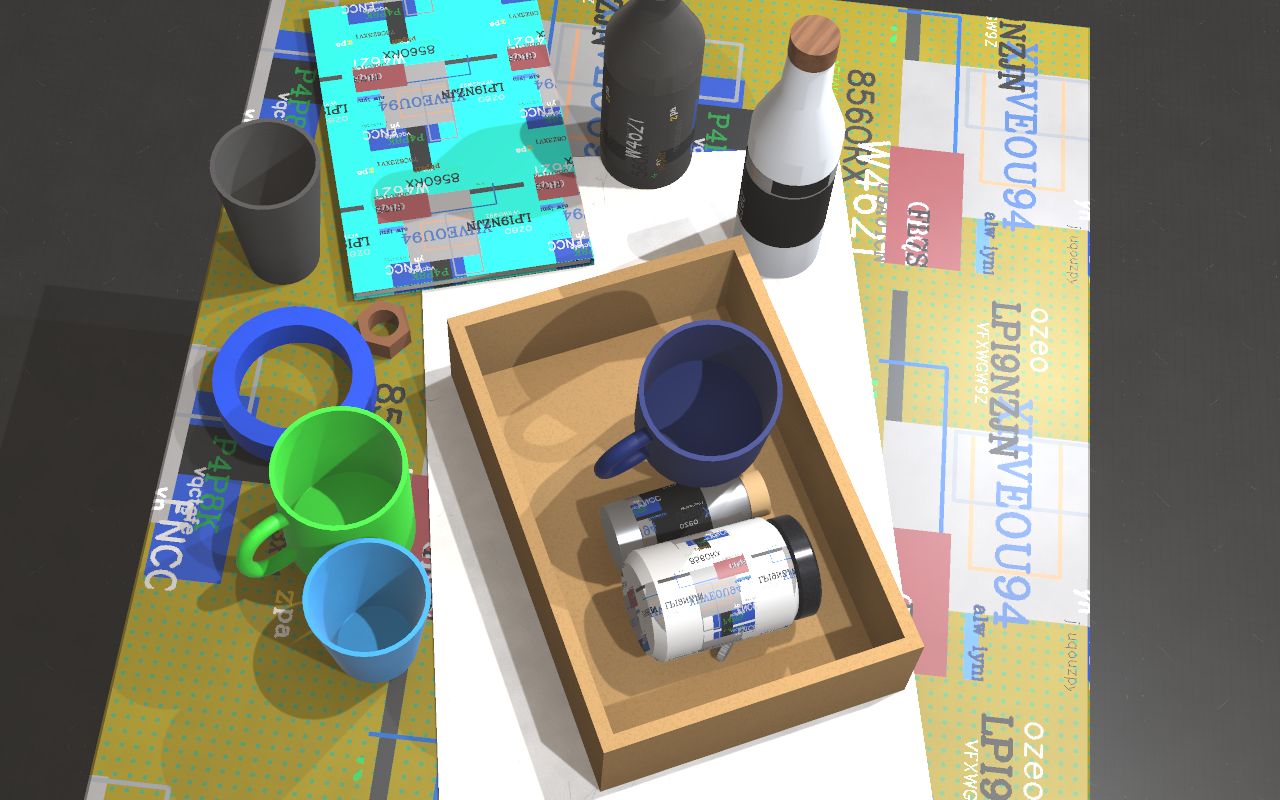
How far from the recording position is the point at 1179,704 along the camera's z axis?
1.964 m

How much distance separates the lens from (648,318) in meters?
1.379

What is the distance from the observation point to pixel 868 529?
1.250m

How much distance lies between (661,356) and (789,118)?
0.561ft

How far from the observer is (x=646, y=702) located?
1268 mm

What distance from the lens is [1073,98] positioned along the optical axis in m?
1.499

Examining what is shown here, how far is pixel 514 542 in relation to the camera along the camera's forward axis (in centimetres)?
130.0

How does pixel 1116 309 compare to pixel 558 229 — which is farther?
pixel 1116 309

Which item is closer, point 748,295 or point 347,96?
point 748,295

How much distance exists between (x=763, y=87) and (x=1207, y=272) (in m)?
0.870

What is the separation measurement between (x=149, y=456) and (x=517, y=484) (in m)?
0.883

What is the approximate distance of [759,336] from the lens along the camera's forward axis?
52.71 inches

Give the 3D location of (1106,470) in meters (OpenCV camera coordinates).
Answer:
(0.468, 0.071, 2.075)

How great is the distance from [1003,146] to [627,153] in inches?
10.88

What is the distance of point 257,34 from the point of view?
2.278 meters

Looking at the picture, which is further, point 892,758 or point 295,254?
point 295,254

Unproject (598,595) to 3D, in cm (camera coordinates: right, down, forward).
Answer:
(-2.6, 12.3, 130.0)
